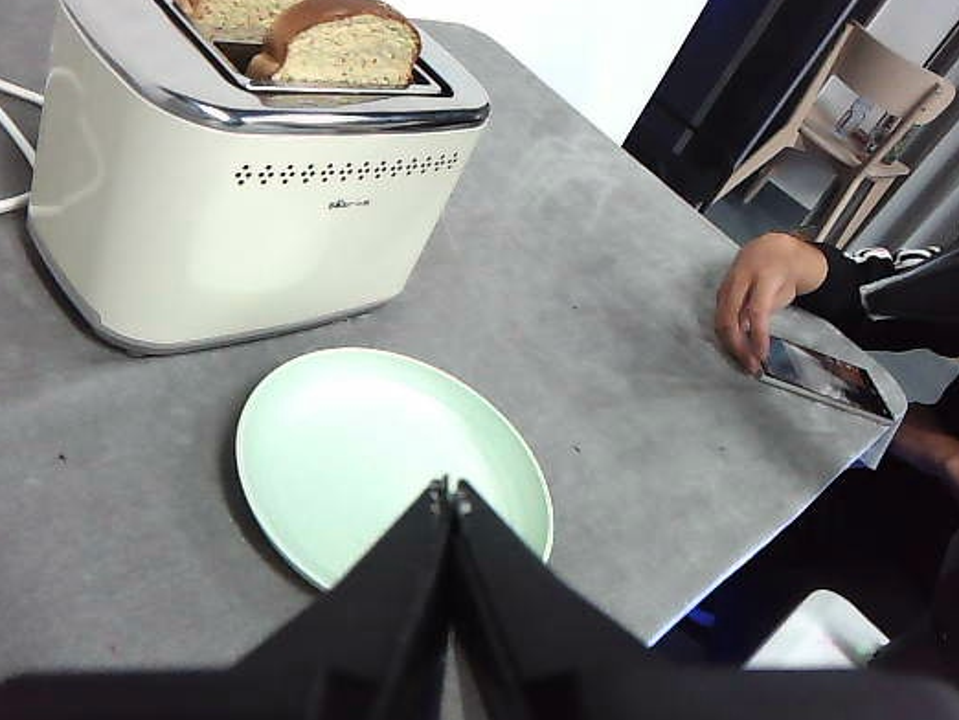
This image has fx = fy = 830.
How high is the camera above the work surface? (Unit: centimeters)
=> It's 38.1 cm up.
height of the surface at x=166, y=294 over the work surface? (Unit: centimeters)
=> Its height is 6.1 cm.
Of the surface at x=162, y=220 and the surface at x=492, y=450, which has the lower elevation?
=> The surface at x=492, y=450 is lower.
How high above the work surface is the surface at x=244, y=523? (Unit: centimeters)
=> Its height is 0.0 cm.
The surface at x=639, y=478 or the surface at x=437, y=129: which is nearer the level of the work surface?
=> The surface at x=639, y=478 is lower.
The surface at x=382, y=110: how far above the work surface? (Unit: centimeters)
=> It's 18.3 cm up.
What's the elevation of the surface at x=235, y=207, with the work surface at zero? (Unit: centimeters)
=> It's 12.6 cm up.
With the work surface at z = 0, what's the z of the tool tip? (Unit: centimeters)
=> I'd estimate 28.4 cm.
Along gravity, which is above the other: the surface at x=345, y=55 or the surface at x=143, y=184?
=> The surface at x=345, y=55 is higher.
